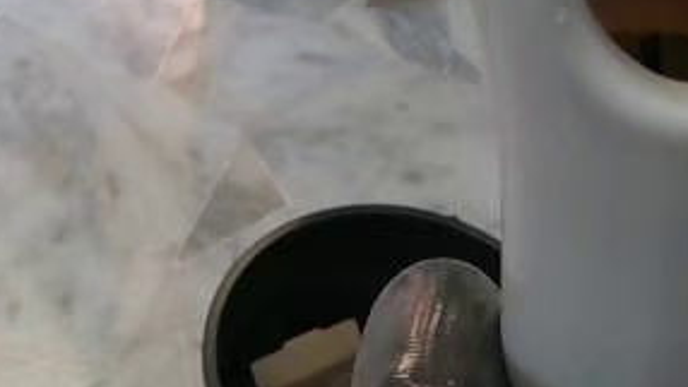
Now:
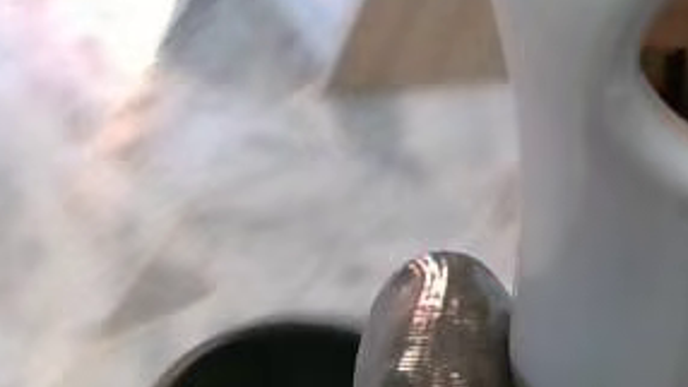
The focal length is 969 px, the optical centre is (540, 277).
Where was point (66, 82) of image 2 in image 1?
[122, 23]
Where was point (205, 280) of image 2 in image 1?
[276, 192]
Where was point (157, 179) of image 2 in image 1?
[217, 103]
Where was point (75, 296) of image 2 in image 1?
[156, 219]
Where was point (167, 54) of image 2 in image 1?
out of view
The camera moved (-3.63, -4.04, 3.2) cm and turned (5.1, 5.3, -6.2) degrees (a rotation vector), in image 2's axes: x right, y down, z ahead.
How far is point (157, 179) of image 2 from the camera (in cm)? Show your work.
In image 1: (217, 103)
Lens distortion: small
Without the rotation = (217, 103) rotated by (-5.1, -5.3, 6.2) degrees = (136, 147)
Disparity in y = 147 - 179 = -32 px
Pixels from centre = 147 - 277 = -130 px
Depth = (focal length × move down - pixels from centre × move ahead) / disparity = (969 × (-4.04) - (-130) × 3.2) / (-32) = (-3914.76 - (-416)) / (-32) = -3498.76 / (-32) = 109.3 cm
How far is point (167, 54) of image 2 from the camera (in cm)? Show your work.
In image 1: out of view, so can't triangulate
Depth by eye ≈ 121.5 cm
